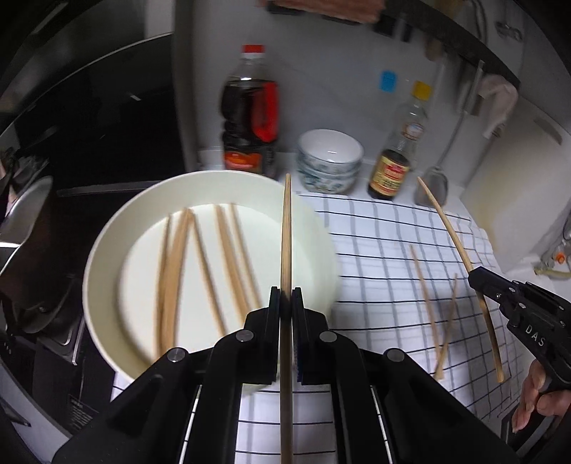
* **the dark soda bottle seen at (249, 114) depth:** 290 mm
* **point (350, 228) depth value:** 357 mm
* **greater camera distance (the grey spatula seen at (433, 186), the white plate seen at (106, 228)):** The grey spatula
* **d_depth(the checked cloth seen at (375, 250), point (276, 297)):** 226 mm
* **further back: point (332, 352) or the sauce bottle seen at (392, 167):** The sauce bottle seen at (392, 167)
